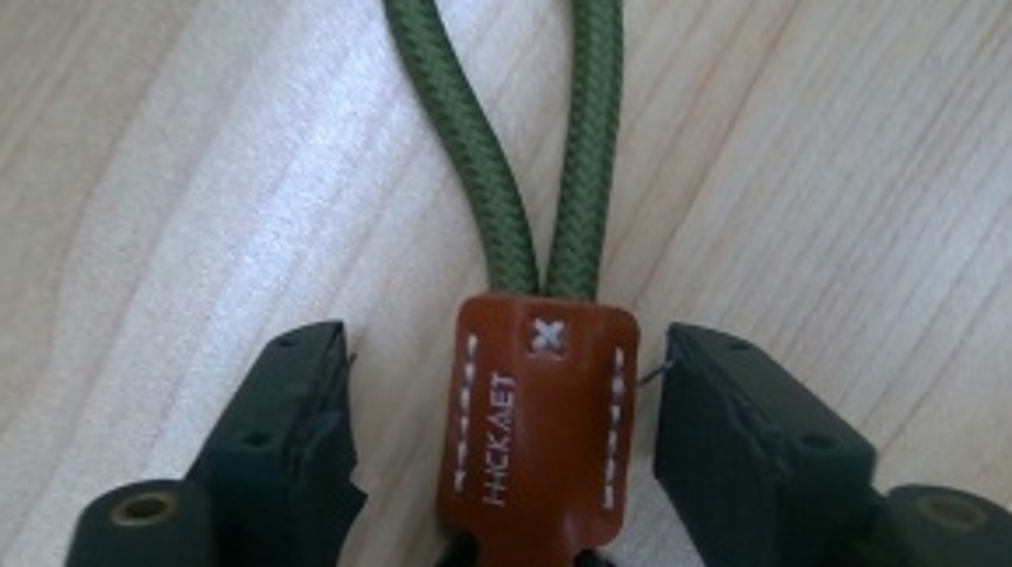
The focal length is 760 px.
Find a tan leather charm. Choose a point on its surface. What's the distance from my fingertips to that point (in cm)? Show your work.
Where the fingertips would meet: at (492, 362), depth ≈ 10.8 cm
Tan leather charm: at (534, 477), depth ≈ 10.4 cm
Forward = object depth − fingertip depth = 10.4 − 10.8 = -0.4 cm
Right of the fingertips ≈ 0.5 cm
Down from the fingertips ≈ 1.6 cm
Total distance = √(forward² + right² + down²) = √((-0.4)² + 0.5² + 1.6²) = 1.7 cm
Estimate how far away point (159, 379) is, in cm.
11.2
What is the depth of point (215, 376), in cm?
11.2
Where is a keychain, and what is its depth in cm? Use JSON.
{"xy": [544, 383], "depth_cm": 10.2}
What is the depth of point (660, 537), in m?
0.116
